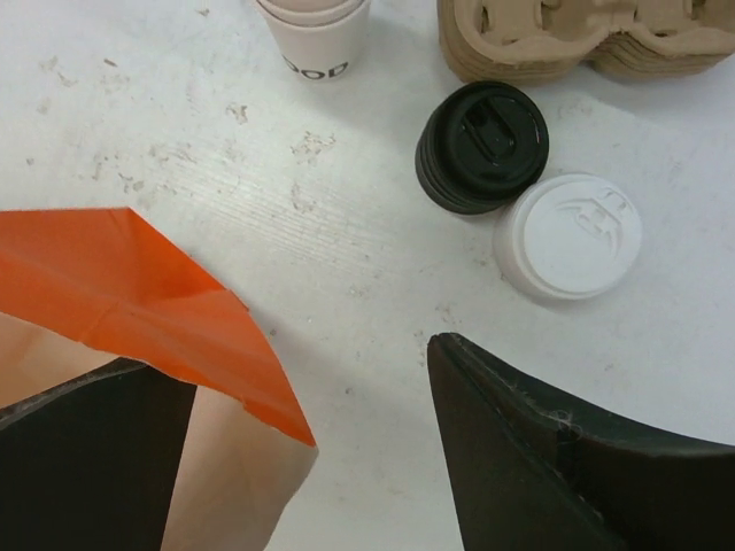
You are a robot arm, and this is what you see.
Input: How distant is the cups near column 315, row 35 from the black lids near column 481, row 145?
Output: Approximately 134 millimetres
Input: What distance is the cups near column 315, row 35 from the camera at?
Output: Approximately 320 millimetres
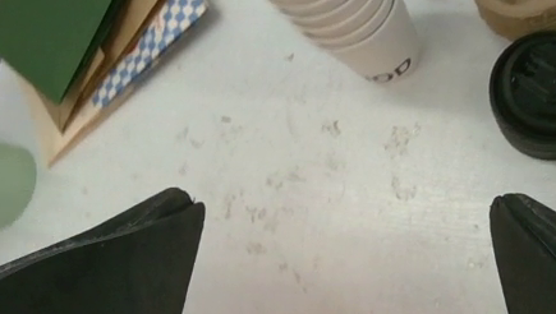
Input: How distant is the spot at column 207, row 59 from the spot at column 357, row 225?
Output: Approximately 260 millimetres
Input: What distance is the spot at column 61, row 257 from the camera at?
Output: Approximately 97 millimetres
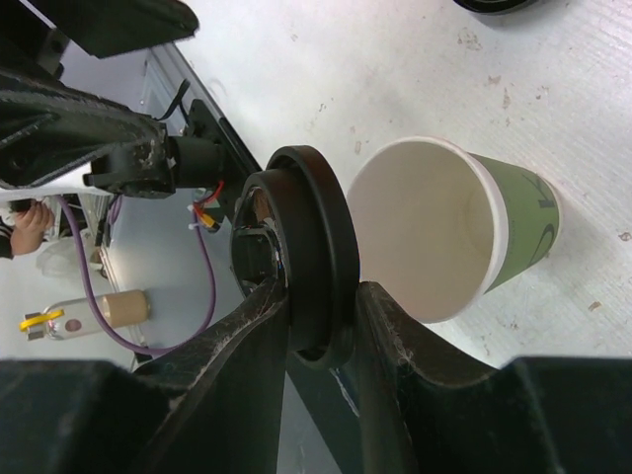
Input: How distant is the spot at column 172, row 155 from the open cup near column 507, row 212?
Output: Approximately 409 millimetres
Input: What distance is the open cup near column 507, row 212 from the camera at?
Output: Approximately 179 millimetres
